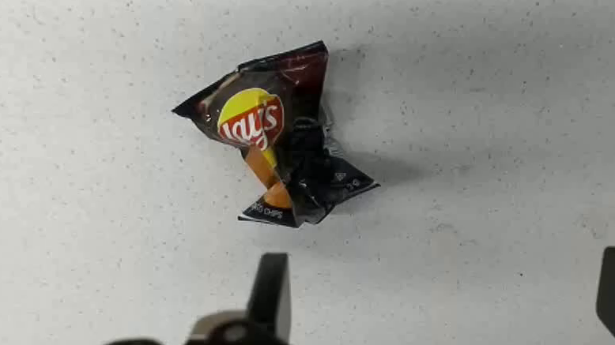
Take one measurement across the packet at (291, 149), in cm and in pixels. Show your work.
True size: about 12.8 cm
Edge pixels: (240, 64), (329, 211)
Size in the image = sqrt((329 - 240)^2 + (211 - 64)^2) = 172 px
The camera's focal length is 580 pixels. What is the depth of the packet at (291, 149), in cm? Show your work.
Depth = focal length * true size / size in the image = 580 * 12.8 / 172 = 43.2 cm
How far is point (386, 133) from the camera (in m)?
0.485
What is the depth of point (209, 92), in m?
0.431
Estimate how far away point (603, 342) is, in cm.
61.5
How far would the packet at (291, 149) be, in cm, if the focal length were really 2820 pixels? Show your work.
Depth = focal length * true size / size in the image = 2820 * 12.8 / 172 = 209.9 cm
